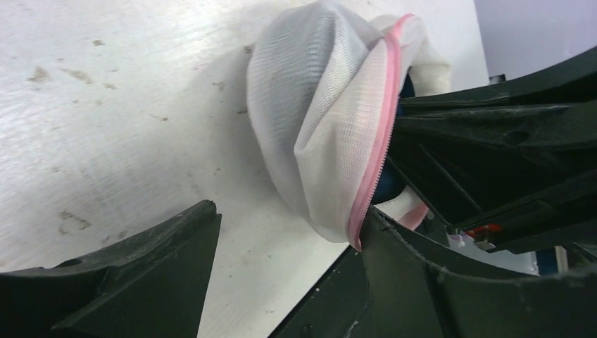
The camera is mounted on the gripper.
1. Given the spot at pixel column 172, row 75 and the spot at pixel column 462, row 257, return the one closer to the camera.
Going with the spot at pixel column 462, row 257.
2. Work out how far the spot at pixel column 18, row 17 is from the camera's viewpoint.
5.5 in or so.
3. How far into the scene is the spot at pixel column 363, row 237, counting from the camera?
Looks like 5.2 in.
4. Relative to the camera, is the spot at pixel column 48, row 263 farther off than the spot at pixel column 145, row 60?
no
5. Give me the range from the camera to the spot at pixel column 552, row 164.
Estimated at 4.9 in.
